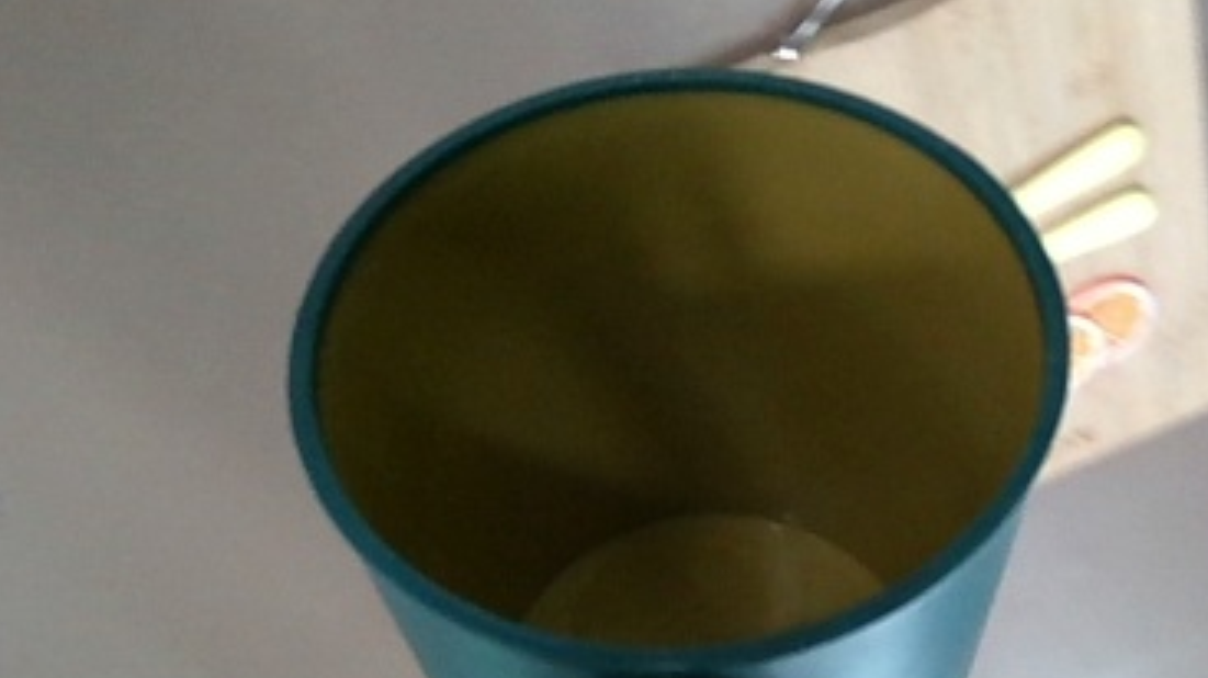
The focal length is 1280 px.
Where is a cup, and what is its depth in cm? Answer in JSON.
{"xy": [682, 432], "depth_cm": 19.1}
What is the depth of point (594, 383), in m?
0.179
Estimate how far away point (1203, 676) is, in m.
1.023
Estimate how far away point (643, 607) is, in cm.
20.4
